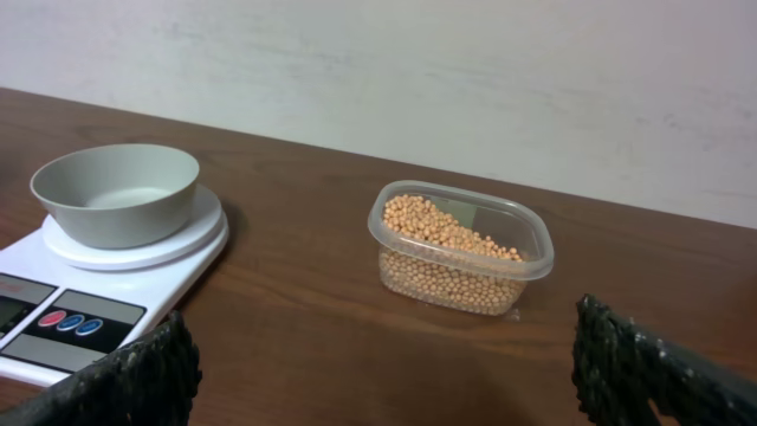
The scale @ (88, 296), left of the hand or right of it? Format: JSON
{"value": "left"}
After a 4 in push forward along its pointing axis, is the end effector still shy of the bowl @ (114, 189)? Format: JSON
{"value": true}
what's the forward distance to the scale from the fingertips along the gripper's axis
Measure in inches. Format: JSON
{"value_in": 6.2}
is the bowl @ (114, 189) left of the jaws
Format: JSON
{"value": true}
